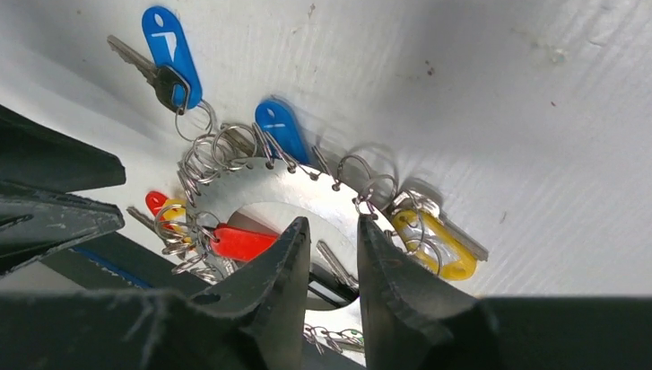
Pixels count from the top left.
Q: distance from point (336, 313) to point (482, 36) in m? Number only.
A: 0.18
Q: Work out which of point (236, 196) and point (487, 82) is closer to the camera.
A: point (487, 82)
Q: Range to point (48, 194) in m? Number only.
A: 0.16
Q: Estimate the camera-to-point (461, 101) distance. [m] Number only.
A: 0.15
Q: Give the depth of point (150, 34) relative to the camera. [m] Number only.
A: 0.18
